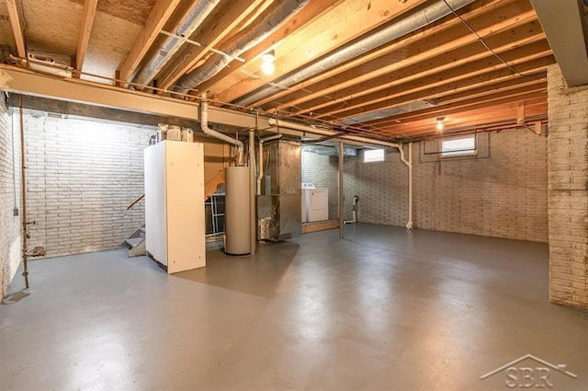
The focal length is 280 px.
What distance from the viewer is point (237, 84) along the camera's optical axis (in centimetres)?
386

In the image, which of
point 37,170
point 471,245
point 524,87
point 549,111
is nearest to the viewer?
point 549,111

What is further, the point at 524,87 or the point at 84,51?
the point at 524,87

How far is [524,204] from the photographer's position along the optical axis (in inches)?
236

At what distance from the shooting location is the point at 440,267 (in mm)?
4008

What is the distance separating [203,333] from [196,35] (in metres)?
2.67

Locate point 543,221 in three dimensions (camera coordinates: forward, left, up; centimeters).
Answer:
(573, -519, -54)

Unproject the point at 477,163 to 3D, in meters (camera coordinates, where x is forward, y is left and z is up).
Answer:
(6.68, -4.44, 0.78)

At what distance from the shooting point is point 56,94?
308 centimetres

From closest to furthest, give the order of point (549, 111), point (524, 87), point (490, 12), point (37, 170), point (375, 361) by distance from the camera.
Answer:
point (375, 361) → point (490, 12) → point (549, 111) → point (524, 87) → point (37, 170)

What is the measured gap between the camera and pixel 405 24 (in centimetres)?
219

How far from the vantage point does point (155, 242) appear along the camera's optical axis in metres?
4.26

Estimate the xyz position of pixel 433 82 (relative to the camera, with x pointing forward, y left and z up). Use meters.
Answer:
(3.53, -1.78, 1.45)

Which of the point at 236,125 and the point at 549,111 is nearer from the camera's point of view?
the point at 549,111

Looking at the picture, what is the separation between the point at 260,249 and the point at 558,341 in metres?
4.14

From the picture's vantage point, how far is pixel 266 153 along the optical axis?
5977 millimetres

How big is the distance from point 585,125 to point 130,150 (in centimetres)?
665

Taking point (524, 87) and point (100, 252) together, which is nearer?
point (524, 87)

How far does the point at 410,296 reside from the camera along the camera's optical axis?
9.68 feet

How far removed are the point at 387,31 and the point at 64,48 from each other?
329 cm

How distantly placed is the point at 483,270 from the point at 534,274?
0.58 m

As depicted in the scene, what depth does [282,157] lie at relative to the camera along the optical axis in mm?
5621

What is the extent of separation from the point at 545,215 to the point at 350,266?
15.3 feet
